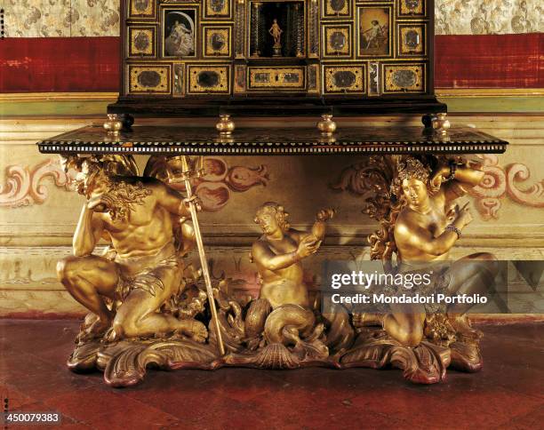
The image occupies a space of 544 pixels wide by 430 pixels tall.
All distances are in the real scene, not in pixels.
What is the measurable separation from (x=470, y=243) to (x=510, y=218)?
0.34 meters

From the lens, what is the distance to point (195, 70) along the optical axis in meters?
4.76

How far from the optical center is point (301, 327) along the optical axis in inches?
172

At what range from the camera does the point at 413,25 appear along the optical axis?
4691 mm

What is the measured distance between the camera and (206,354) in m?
4.30

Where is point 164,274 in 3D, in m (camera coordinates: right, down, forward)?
(-0.65, 0.36, 4.32)

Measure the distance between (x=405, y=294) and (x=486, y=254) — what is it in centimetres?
58

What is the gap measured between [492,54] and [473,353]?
84.8 inches

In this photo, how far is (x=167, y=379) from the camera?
13.5ft

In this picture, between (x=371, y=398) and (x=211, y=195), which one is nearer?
(x=371, y=398)

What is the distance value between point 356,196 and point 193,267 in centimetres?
134

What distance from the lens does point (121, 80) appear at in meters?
4.72

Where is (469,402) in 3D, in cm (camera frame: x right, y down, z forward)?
(105, 99, 380)

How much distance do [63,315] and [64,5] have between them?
2276mm

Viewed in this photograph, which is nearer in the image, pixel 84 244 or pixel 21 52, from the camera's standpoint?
pixel 84 244

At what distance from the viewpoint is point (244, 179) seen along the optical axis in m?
5.25

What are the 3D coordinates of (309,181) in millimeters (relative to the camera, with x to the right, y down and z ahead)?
(275, -243, 5199)

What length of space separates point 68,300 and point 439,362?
281cm

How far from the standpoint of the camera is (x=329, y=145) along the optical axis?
154 inches

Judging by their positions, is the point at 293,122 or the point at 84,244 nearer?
the point at 84,244

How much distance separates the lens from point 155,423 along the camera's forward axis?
356cm
